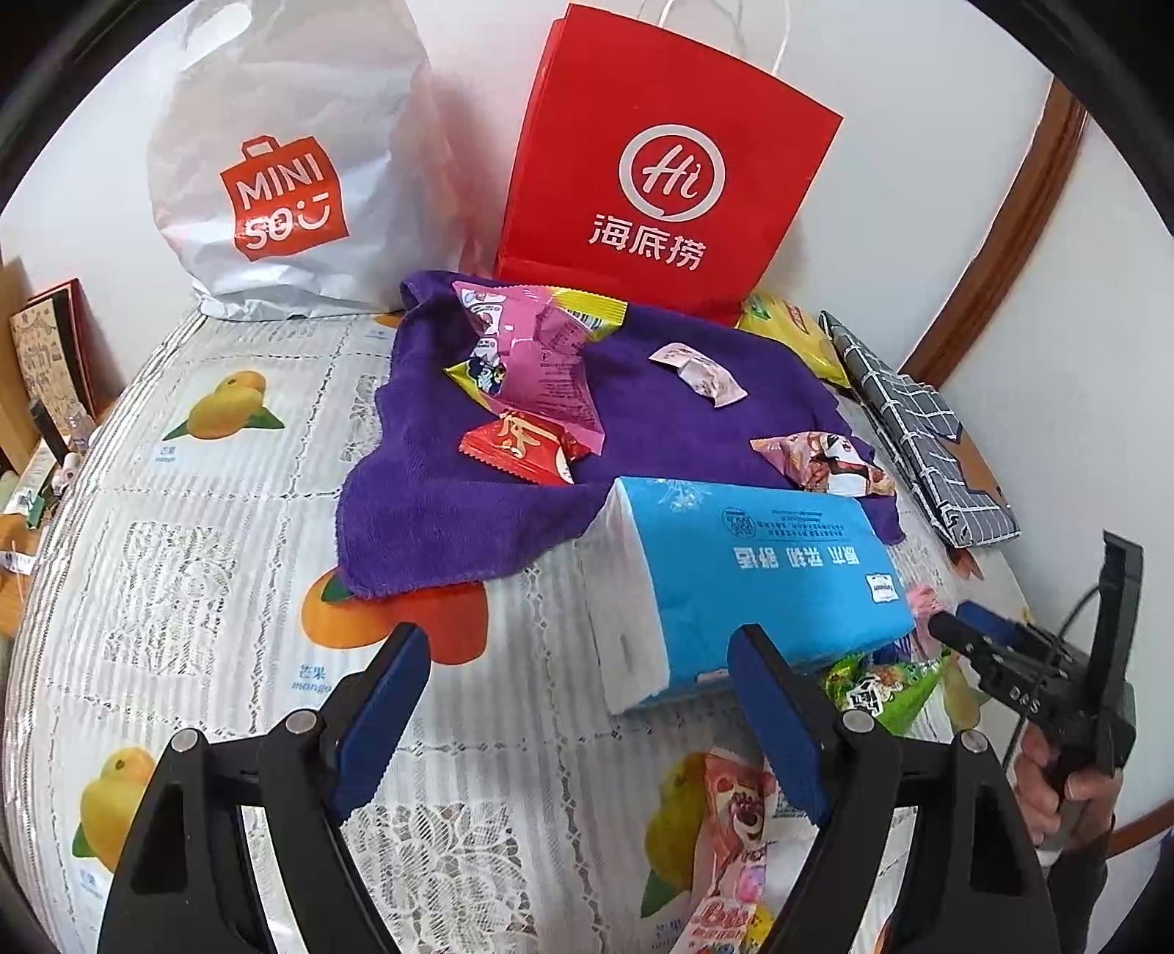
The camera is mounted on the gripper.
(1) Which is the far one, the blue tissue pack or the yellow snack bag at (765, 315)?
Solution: the yellow snack bag
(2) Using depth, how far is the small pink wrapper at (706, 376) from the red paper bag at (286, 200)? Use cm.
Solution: 34.0 cm
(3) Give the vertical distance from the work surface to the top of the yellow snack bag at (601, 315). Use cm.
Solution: Its top is 7.1 cm up.
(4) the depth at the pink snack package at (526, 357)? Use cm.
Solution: Close to 22.8 cm.
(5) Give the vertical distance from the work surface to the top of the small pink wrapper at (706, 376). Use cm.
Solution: Its top is 2.4 cm up.
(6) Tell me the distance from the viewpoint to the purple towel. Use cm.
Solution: Looks like 17.5 cm.
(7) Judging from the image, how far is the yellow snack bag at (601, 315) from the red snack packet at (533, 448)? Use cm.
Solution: I get 10.0 cm.
